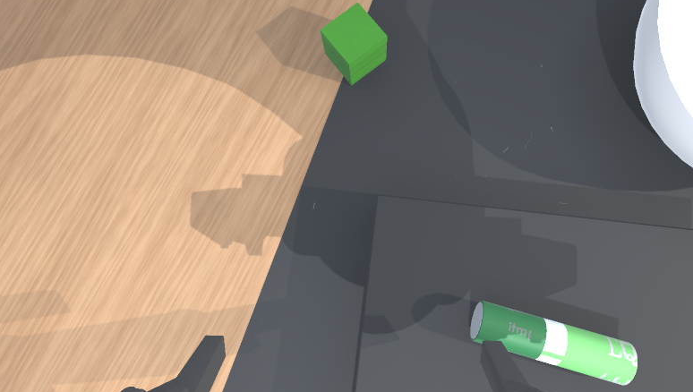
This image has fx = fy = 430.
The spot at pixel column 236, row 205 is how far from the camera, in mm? It's roughly 244 millimeters from the lens.
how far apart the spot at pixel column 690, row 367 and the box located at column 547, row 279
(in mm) About 71 millimeters apart.
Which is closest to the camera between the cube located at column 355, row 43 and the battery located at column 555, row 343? That would be the battery.
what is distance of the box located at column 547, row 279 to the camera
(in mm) Roughly 199 millimeters from the viewpoint.
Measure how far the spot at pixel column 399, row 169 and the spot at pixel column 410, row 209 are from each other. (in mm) Best guess: 39 millimeters.
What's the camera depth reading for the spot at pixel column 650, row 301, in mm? That's 195 millimeters.
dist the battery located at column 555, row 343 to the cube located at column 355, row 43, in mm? The distance is about 174 millimeters.
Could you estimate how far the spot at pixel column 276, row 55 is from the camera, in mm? Roughly 259 millimeters.
